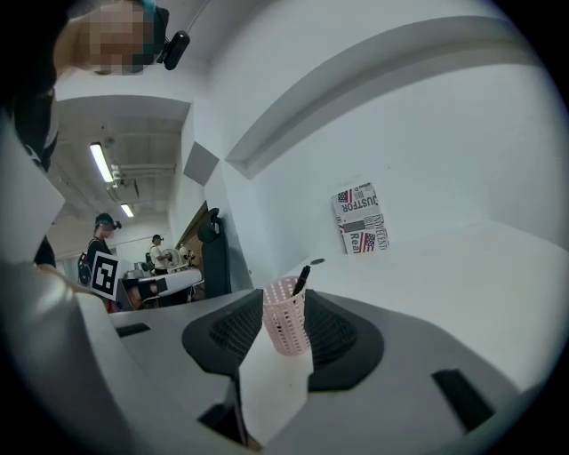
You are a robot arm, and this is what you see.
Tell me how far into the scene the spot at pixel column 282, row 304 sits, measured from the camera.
Seen from the camera, the spot at pixel column 282, row 304 lies at a depth of 16.3 cm.

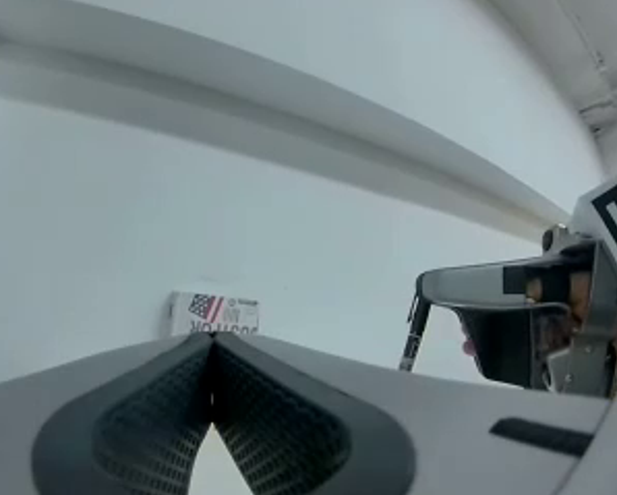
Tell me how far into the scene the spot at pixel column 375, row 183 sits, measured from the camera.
Seen from the camera, the spot at pixel column 375, row 183 lies at a depth of 93.9 cm.

